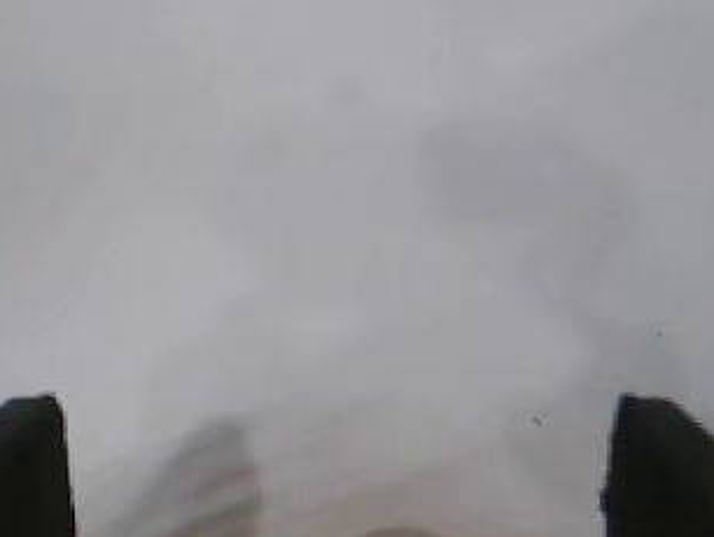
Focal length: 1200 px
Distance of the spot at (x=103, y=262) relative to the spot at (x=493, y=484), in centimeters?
About 9.5 centimeters.
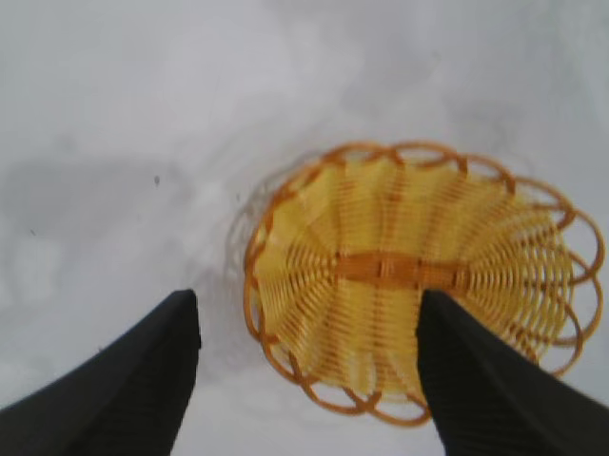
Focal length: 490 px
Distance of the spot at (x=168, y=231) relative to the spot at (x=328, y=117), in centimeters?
About 10.0 centimeters.
